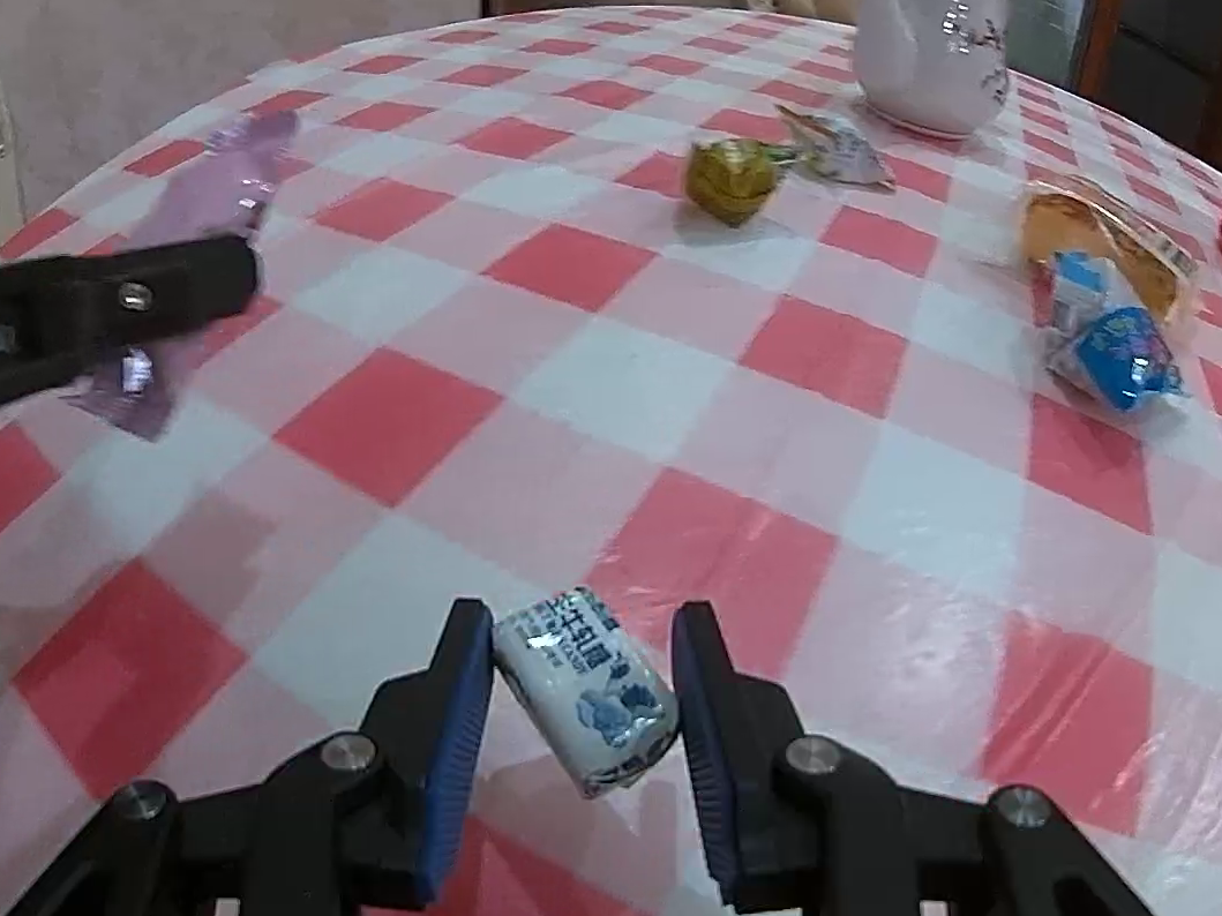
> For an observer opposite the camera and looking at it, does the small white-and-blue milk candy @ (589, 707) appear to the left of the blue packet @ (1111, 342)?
No.
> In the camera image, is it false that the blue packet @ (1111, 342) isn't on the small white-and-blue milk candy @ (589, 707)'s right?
Yes.
